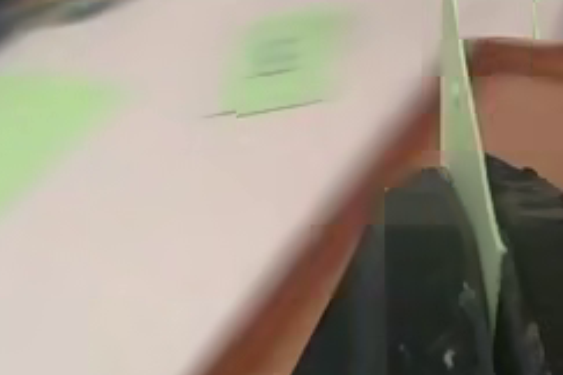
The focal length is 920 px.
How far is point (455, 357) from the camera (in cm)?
6.4
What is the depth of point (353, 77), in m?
0.369
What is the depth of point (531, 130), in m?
0.295
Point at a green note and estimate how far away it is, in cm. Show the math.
Pixel: (283, 65)
Opposite edges: (228, 70), (338, 52)
Size in pixels = √((338 − 228)² + (70 − 52)²) = 111 px
Actual size ≈ 5.0 cm
Distance from the camera = focal length × actual size / size in pixels = 920 × 5.0 / 111 = 41.4 cm
